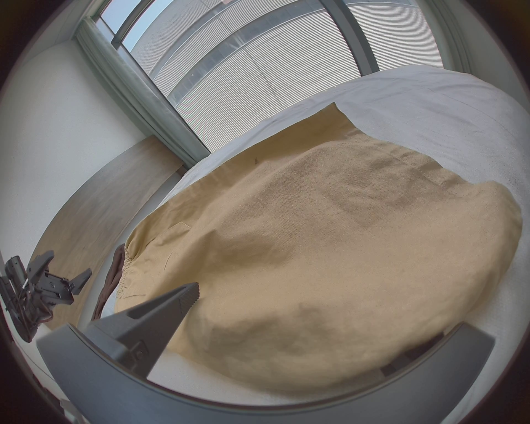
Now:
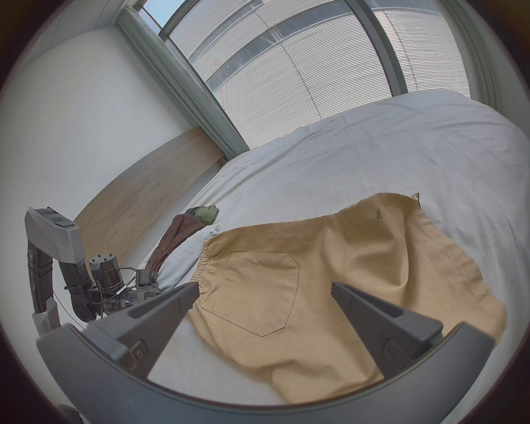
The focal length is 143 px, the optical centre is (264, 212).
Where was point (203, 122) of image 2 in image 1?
[157, 130]
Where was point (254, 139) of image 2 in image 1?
[216, 143]
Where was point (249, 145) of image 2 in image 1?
[211, 150]
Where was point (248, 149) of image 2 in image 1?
[208, 154]
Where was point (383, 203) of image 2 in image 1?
moved
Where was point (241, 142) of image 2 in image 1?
[202, 148]
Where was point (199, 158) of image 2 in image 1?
[155, 170]
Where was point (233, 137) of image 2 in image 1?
[191, 143]
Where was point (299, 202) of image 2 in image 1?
hidden
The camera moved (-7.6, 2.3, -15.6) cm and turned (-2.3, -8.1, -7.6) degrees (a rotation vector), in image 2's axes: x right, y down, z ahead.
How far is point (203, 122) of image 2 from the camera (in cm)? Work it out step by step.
Match in image 1: (157, 130)
Lens distortion: too large to triangulate
Depth by eye ≈ 112.9 cm
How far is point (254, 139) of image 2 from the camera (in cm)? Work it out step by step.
Match in image 1: (216, 143)
Lens distortion: too large to triangulate
Depth by eye ≈ 126.4 cm
